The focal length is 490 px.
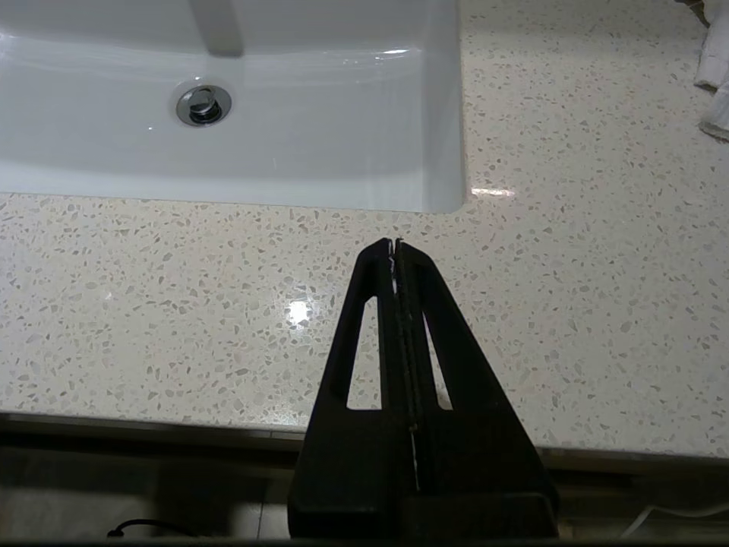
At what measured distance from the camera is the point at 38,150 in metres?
0.446

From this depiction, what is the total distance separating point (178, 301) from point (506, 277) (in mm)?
154

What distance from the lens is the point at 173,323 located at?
220mm

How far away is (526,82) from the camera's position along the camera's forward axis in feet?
0.937

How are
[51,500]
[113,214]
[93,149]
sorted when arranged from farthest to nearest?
[51,500] > [93,149] > [113,214]

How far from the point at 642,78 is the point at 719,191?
8.6cm

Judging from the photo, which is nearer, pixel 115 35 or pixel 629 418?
pixel 629 418

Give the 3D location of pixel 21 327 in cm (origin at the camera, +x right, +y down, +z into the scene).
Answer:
(-15.8, 2.5, 22.0)

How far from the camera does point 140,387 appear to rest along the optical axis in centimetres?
20.5

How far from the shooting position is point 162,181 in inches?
16.54

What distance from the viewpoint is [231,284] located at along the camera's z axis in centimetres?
23.0

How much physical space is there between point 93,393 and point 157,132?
32.1cm

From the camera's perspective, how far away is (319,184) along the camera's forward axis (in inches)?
15.76

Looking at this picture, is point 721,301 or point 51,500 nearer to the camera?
point 721,301

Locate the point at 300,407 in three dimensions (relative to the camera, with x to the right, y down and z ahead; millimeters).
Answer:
(-26, 55, 199)

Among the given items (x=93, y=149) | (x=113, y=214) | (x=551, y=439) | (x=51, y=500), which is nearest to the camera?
(x=551, y=439)

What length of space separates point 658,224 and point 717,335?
0.060m

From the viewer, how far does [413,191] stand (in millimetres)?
375

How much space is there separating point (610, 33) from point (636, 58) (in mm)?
27

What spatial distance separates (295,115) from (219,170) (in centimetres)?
8.8

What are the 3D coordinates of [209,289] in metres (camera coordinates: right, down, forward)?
(-0.073, 0.007, 0.229)

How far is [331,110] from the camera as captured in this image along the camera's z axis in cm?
44.6

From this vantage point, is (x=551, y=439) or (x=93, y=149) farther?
(x=93, y=149)
